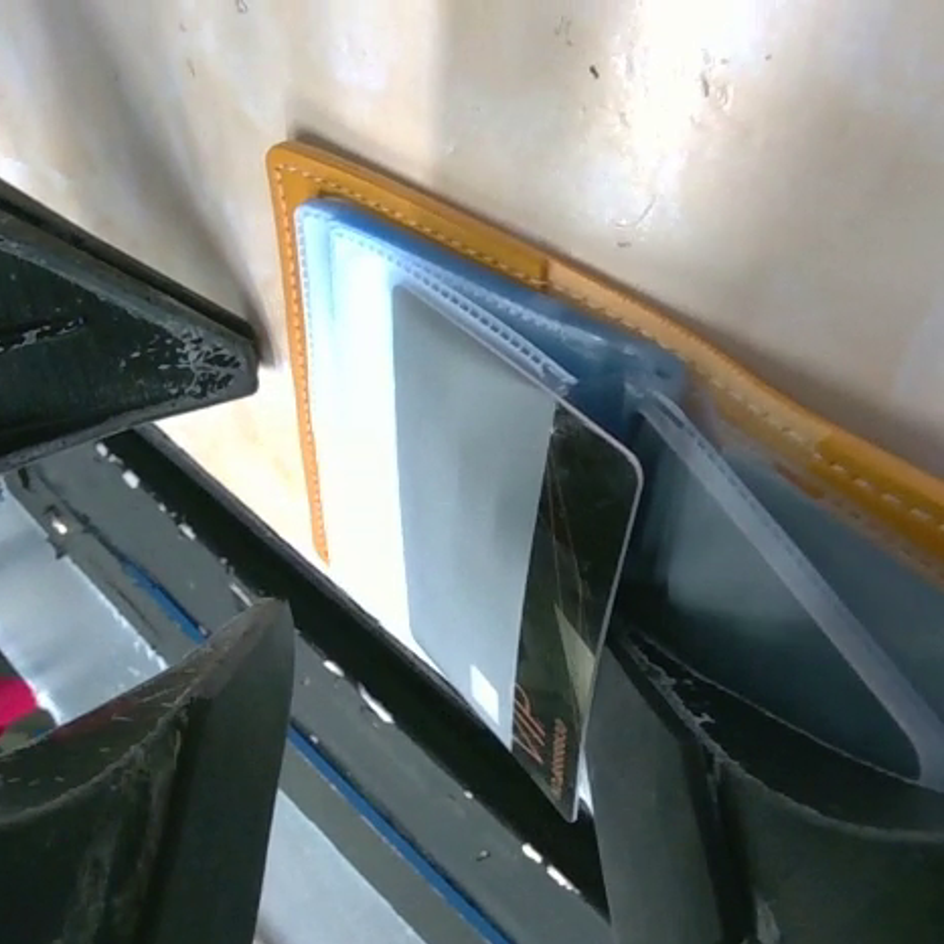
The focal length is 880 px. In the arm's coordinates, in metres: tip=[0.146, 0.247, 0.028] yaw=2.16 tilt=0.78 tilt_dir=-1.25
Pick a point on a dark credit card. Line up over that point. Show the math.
Dark credit card: pixel (578, 610)
Going straight down, the gripper lands at: (473, 584)
Offset right in the picture: about 0.025 m
Offset up in the picture: about 0.014 m (as if seen from straight overhead; perspective puts the point's pixel below the landing spot)
Picture right, in the arm's axes = (cos(yaw), sin(yaw)) = (cos(2.16), sin(2.16)) = (-0.556, 0.831)
Picture up, in the arm's axes = (-sin(yaw), cos(yaw)) = (-0.831, -0.556)
Move = offset right * picture right + offset up * picture up = 0.025 * (-0.556, 0.831) + 0.014 * (-0.831, -0.556) = (-0.026, 0.013) m
New position = tip + move = (0.146, 0.247) + (-0.026, 0.013) = (0.120, 0.260) m
Distance to move = sqrt((-0.026)^2 + 0.013^2) = 0.029 m
Lined up already (within 0.02 m)? 0.029 >= 0.02, so no
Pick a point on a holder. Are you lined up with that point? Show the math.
Holder: pixel (896, 509)
Going straight down, the gripper lands at: (473, 584)
Offset right in the picture: about 0.057 m
Offset up in the picture: about 0.046 m
Picture right, in the arm's axes = (cos(yaw), sin(yaw)) = (cos(2.16), sin(2.16)) = (-0.556, 0.831)
Picture up, in the arm's axes = (-sin(yaw), cos(yaw)) = (-0.831, -0.556)
Move = offset right * picture right + offset up * picture up = 0.057 * (-0.556, 0.831) + 0.046 * (-0.831, -0.556) = (-0.070, 0.022) m
New position = tip + move = (0.146, 0.247) + (-0.070, 0.022) = (0.076, 0.269) m
Distance to move = sqrt((-0.070)^2 + 0.022^2) = 0.073 m
Lined up (within 0.02 m)? 0.073 >= 0.02, so no
